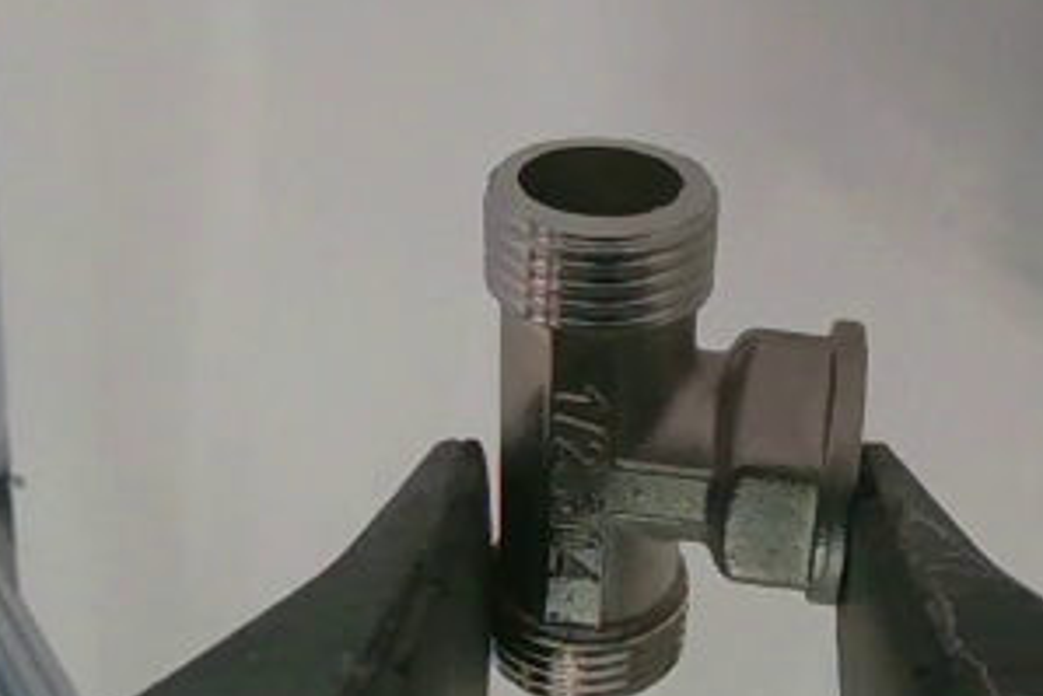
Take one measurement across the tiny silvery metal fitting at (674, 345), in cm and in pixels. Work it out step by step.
Real span ≈ 4.4 cm
Edges: (670, 156), (682, 631)
Span in pixels = sqrt((682 - 670)^2 + (631 - 156)^2) = 475 px
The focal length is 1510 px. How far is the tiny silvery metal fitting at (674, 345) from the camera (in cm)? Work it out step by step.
Depth = focal length * real span / span in pixels = 1510 * 4.4 / 475 = 14.0 cm
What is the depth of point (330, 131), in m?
0.278
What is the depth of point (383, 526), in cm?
12.0
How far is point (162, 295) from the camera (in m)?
0.362
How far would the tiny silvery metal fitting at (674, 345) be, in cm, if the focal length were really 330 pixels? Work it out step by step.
Depth = focal length * real span / span in pixels = 330 * 4.4 / 475 = 3.1 cm
